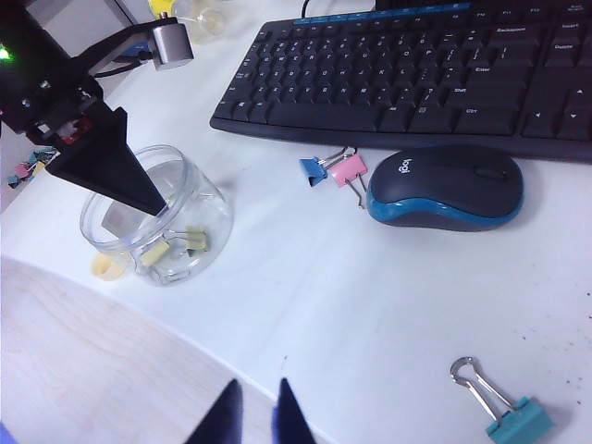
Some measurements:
**Can you estimate how wide the mouse actually is? Tell me briefly.**
roughly 5.4 centimetres

**How far away does the pink clip seen at <333, 170> sit from the point where this was shot? Tell me briefly.**
Approximately 34.1 centimetres.

**Identify the one closer to the camera: the keyboard or the mouse. Tell me briefly.**
The mouse is closest.

**Depth reading at the teal clip seen at <523, 424>? Tell me briefly.**
Roughly 19.1 centimetres from the viewpoint.

